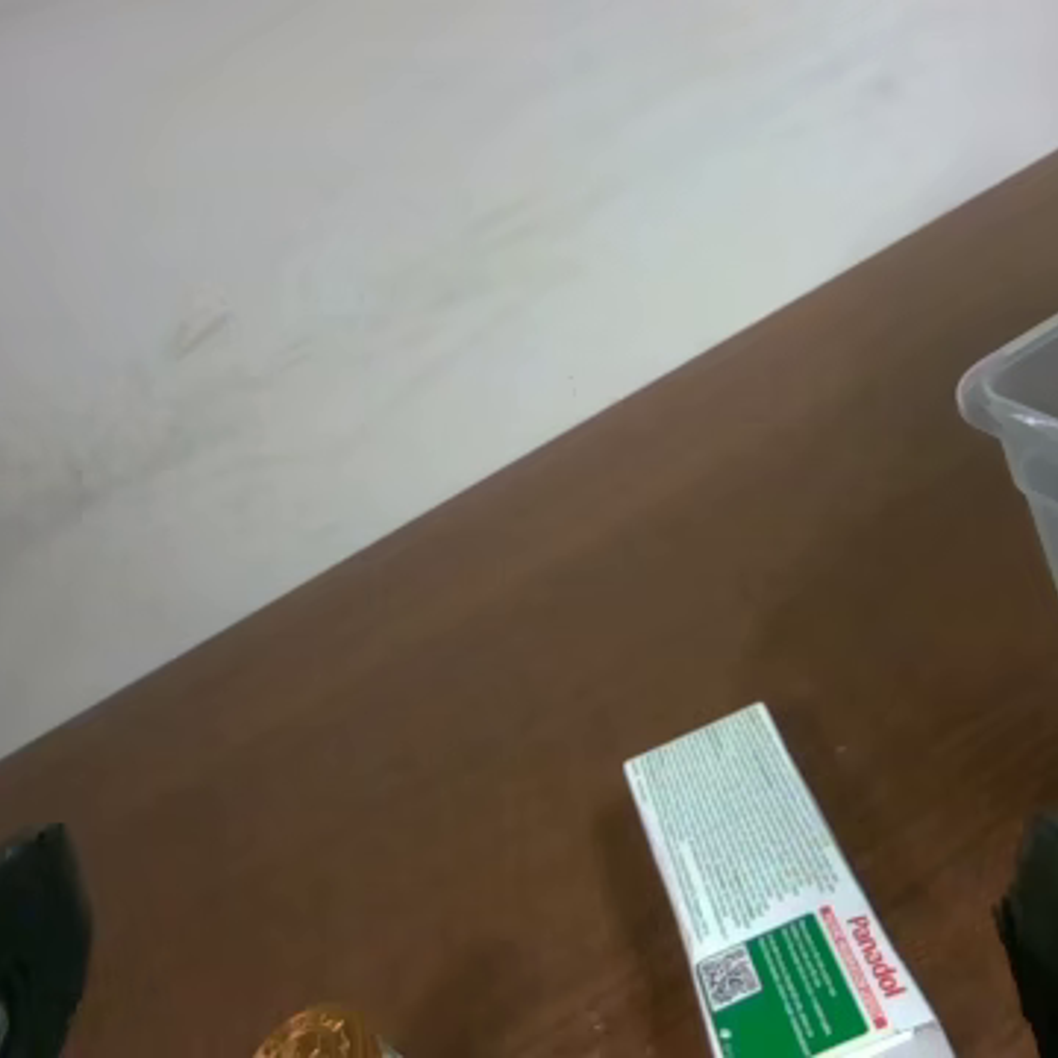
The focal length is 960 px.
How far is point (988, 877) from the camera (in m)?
0.261
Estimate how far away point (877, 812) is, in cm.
29.4
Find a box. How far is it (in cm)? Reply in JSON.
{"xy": [803, 980], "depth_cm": 23.0}
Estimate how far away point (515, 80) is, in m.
0.553
